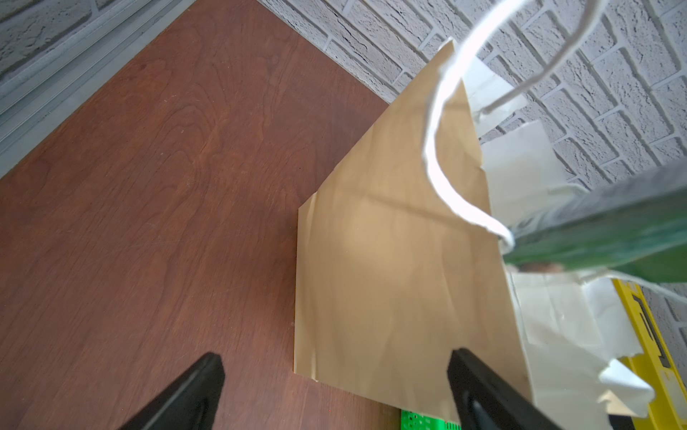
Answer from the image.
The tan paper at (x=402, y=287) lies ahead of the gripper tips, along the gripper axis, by 6.5 centimetres.
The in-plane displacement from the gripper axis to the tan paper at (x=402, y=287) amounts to 4.3 centimetres right and 2.6 centimetres down.
